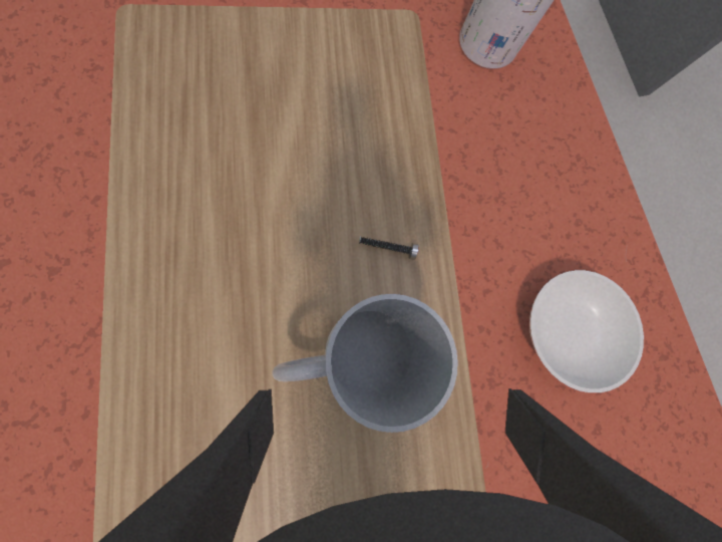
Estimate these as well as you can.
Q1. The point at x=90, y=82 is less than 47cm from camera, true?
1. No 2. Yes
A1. 2

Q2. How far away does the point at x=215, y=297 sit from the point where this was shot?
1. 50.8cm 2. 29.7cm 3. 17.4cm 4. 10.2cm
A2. 2

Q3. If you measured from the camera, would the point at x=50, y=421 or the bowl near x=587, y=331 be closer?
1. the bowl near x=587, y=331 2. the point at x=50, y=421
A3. 2

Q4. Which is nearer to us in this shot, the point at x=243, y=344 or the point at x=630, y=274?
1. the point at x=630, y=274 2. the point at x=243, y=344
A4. 2

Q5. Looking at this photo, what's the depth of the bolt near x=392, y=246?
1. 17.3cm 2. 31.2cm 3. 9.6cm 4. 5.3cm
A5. 2

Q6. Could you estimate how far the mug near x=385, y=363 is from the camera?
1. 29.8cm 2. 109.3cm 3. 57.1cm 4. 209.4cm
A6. 1

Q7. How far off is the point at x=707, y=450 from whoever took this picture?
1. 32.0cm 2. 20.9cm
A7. 1

